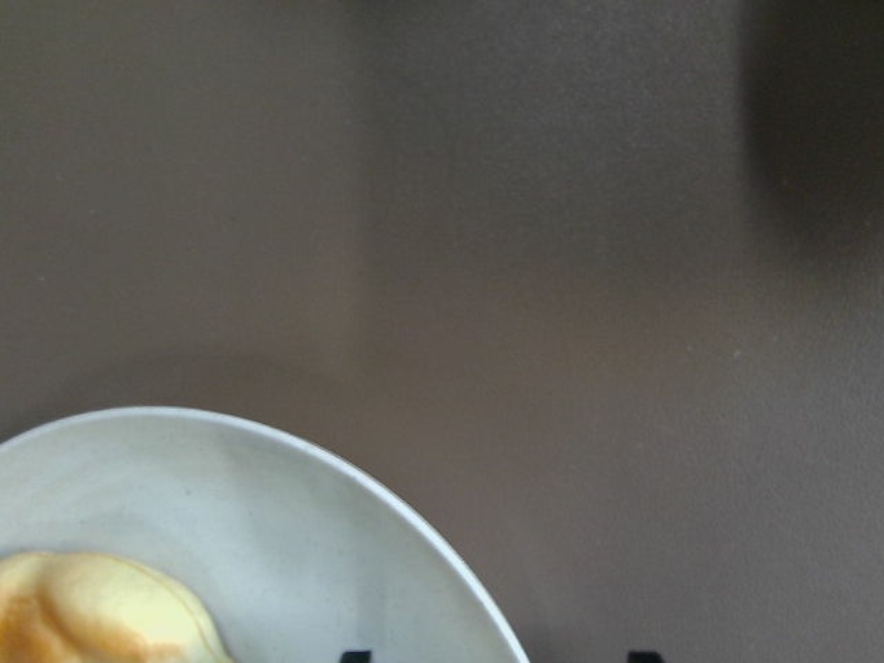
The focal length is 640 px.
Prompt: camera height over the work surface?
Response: 165 mm.

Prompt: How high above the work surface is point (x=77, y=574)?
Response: 16 mm.

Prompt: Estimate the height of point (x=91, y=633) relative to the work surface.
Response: 20 mm.

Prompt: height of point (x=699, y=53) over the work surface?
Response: 0 mm.

